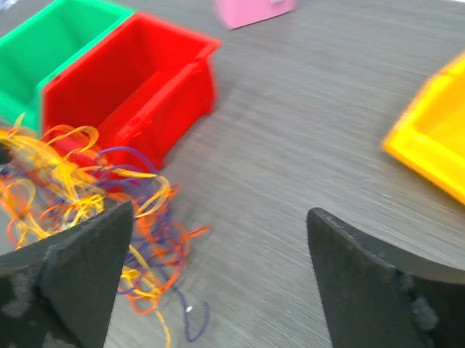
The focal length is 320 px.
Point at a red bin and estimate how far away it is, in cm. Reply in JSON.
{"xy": [135, 91], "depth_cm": 40.3}
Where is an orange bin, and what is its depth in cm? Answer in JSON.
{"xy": [460, 137], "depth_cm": 31.3}
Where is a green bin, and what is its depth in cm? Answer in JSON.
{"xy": [42, 47], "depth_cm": 40.1}
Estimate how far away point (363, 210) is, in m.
0.290
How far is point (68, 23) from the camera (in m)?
0.413
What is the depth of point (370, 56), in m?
0.390
